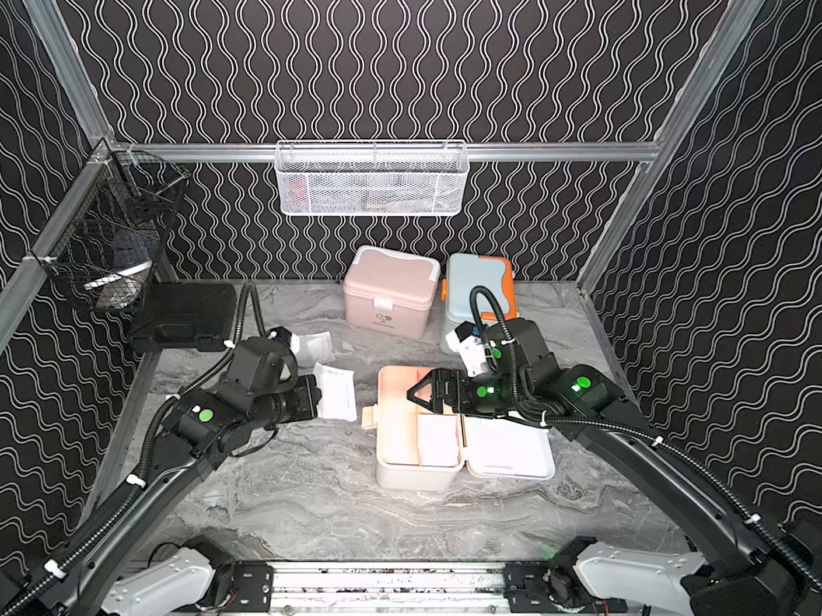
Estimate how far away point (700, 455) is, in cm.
82.8
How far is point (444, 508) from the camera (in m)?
0.852
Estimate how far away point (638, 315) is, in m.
1.036
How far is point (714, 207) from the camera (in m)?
0.812
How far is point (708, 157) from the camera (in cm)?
83.4
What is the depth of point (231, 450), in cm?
51.8
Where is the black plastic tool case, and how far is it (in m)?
(199, 315), 1.092 m
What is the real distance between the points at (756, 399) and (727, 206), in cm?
34.4
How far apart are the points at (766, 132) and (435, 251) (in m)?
0.671
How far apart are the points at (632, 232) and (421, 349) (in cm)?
59.4
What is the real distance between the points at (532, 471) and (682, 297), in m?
0.485
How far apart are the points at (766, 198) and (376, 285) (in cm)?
70.3
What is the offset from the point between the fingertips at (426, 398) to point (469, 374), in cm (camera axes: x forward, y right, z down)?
-7.5, 5.3, -4.8
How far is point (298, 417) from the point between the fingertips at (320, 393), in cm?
10.4
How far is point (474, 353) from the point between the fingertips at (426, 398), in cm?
11.8
